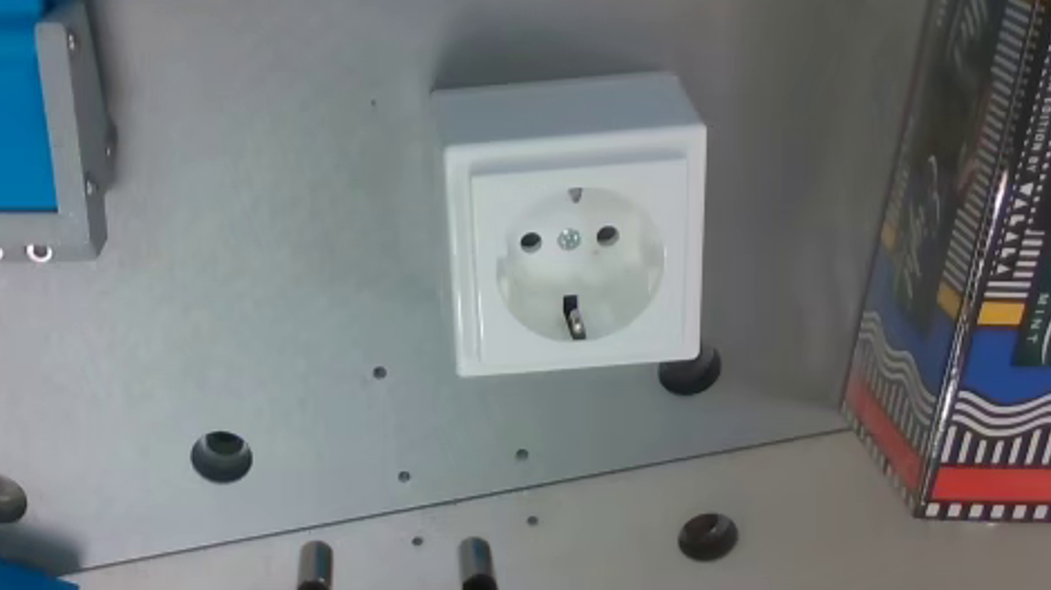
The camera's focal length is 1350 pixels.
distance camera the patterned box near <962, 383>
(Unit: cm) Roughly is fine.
33

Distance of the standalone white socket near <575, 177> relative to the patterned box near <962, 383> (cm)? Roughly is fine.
11

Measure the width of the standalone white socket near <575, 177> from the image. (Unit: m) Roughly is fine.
0.06

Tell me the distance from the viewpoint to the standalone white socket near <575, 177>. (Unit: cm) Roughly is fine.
31

